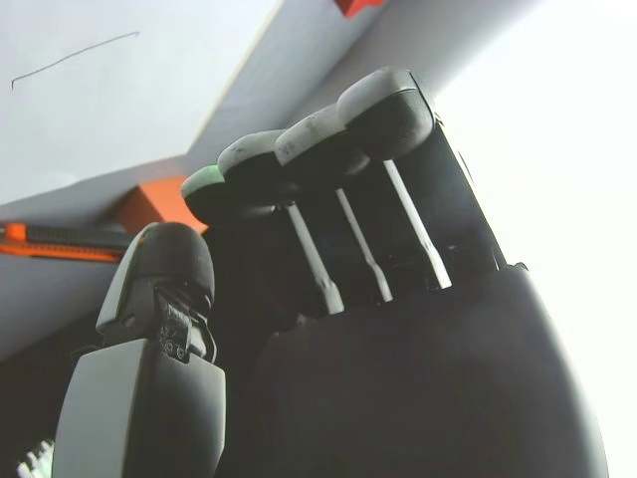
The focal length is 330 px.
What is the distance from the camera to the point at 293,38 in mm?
257

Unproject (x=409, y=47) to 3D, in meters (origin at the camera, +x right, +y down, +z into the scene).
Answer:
(0.067, -0.202, 0.319)

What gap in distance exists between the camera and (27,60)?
13.3 centimetres

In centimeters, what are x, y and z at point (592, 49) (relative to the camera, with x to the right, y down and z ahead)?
(20.3, -16.5, 25.8)

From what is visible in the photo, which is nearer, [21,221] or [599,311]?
[21,221]

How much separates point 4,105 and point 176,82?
92 millimetres

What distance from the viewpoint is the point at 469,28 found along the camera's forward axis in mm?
289

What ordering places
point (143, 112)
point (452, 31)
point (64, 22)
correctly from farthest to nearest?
1. point (452, 31)
2. point (143, 112)
3. point (64, 22)

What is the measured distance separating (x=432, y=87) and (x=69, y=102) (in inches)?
11.60

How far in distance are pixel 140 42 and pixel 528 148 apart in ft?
1.05

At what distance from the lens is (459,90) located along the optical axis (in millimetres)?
317

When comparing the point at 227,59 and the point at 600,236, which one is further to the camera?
the point at 600,236

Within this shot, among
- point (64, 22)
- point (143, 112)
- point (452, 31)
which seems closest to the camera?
point (64, 22)

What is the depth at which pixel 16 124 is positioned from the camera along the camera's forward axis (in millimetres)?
158

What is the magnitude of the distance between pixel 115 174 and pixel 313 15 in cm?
19.8

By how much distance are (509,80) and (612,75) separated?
78 millimetres

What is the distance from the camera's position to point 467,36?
11.54 inches

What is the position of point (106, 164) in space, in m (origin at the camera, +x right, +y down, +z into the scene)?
(-0.172, -0.066, 0.238)

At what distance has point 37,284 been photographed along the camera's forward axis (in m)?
0.34

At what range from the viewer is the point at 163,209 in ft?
1.05

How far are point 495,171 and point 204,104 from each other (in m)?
0.28

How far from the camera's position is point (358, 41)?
13.42 inches

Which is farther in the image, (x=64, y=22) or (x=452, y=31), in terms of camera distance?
(x=452, y=31)
